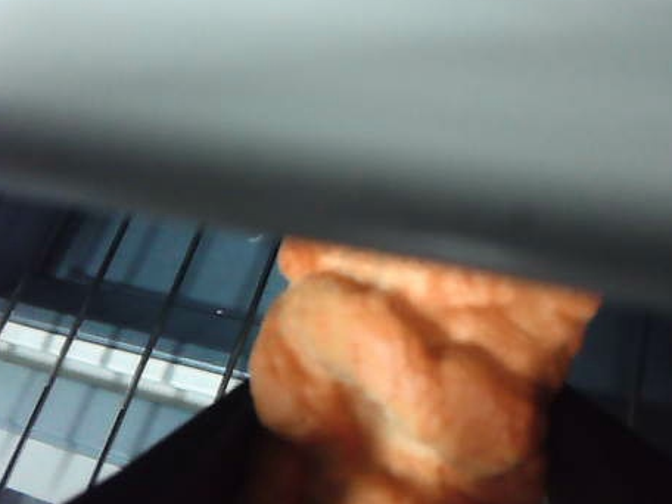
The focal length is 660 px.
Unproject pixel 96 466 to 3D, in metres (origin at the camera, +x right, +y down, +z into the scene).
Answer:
(-0.070, 0.063, 0.206)

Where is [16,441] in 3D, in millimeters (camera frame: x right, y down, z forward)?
(-99, 59, 219)

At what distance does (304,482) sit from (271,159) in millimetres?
47

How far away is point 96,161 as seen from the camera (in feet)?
0.312

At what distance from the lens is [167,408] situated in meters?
0.211

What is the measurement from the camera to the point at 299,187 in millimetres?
87

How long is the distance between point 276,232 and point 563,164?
4.2cm

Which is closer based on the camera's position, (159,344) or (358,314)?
(358,314)

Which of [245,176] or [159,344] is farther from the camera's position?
[159,344]

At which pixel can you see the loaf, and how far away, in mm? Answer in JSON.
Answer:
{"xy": [408, 400], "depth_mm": 90}

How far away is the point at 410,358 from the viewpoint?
9.1 cm

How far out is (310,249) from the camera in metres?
0.105

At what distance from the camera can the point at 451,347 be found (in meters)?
0.093

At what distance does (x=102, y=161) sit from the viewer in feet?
0.310

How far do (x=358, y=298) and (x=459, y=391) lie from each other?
1.9 centimetres

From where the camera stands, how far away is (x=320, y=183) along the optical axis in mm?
85

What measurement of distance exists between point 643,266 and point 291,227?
0.047 metres

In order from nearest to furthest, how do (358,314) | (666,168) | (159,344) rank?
(666,168)
(358,314)
(159,344)
